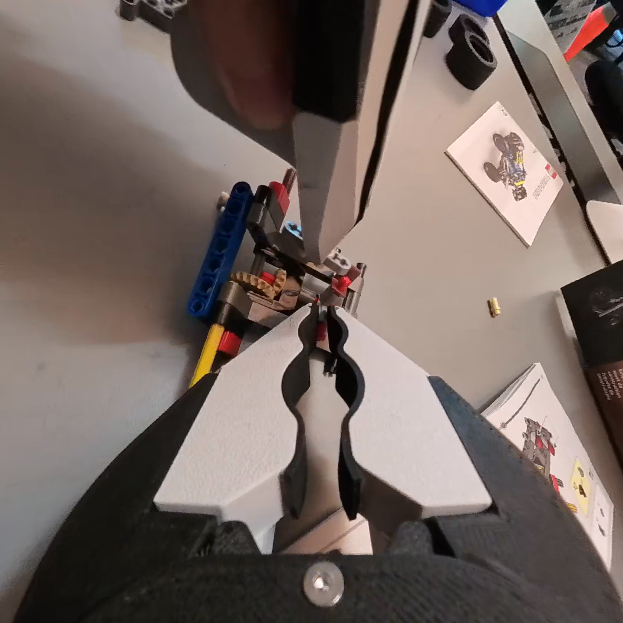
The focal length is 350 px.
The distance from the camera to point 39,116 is 15 cm.
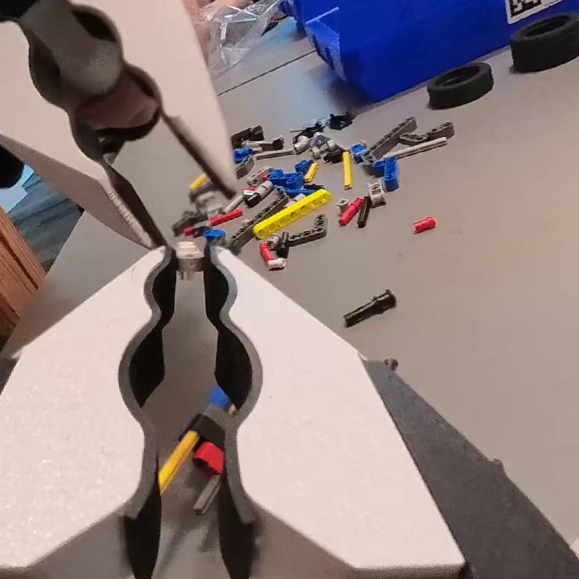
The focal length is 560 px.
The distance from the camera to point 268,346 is 10 cm.
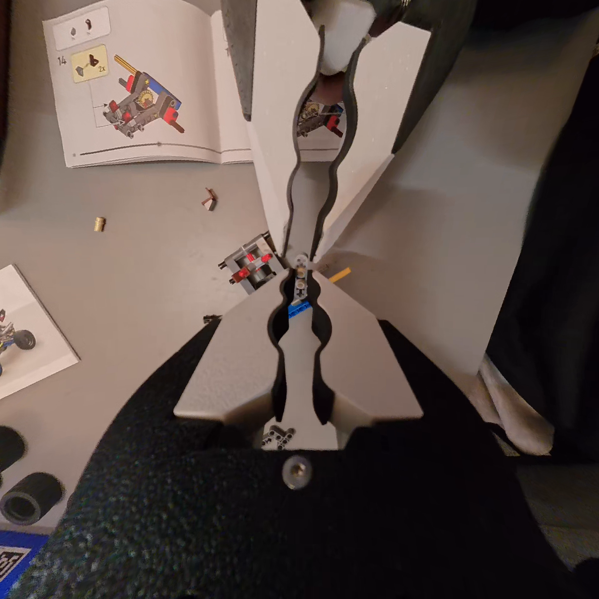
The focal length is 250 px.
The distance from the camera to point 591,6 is 17 cm.
